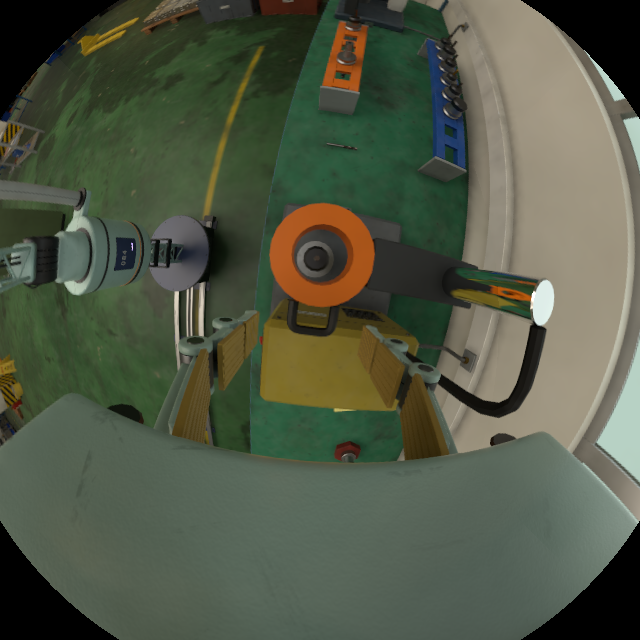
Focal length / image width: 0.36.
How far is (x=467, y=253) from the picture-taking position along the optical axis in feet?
2.203

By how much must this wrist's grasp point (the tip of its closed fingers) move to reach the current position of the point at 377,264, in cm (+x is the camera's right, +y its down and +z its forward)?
(7.3, -8.1, 4.5)

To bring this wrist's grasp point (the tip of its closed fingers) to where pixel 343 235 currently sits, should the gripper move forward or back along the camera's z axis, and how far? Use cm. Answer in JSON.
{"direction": "forward", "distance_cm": 5.0}

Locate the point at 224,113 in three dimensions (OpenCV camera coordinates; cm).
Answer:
(-75.5, -163.2, 115.7)

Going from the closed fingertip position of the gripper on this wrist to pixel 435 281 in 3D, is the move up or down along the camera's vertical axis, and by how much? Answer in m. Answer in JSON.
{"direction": "up", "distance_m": 0.066}

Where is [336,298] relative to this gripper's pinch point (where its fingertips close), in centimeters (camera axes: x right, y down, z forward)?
(2.7, -4.3, 5.3)

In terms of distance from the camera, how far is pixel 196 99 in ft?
3.532

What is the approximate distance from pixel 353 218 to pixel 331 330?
0.439ft

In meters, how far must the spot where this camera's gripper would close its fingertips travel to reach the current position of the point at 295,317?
0.079

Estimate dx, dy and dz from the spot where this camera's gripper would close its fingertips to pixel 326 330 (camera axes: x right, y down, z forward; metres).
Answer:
(0.017, -0.006, 0.078)

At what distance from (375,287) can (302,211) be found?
117mm

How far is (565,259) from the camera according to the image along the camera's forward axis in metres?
0.278

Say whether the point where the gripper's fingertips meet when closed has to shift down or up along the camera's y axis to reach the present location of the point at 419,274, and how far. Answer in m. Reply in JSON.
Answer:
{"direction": "up", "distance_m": 0.073}

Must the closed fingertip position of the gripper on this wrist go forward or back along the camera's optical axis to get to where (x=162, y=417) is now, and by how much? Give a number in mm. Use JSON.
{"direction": "back", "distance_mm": 133}

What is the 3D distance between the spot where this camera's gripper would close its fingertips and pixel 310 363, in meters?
0.232

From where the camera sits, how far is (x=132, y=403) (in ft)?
5.723

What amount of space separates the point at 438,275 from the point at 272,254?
0.650 ft

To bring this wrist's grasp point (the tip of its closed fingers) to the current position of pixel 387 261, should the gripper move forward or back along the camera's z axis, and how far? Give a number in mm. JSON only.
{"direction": "forward", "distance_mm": 45}

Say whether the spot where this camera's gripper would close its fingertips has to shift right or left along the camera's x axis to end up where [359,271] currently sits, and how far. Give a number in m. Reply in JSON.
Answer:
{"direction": "right", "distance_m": 0.053}

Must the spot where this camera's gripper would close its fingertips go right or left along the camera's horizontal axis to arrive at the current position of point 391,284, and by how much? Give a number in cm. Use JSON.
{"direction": "right", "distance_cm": 9.1}
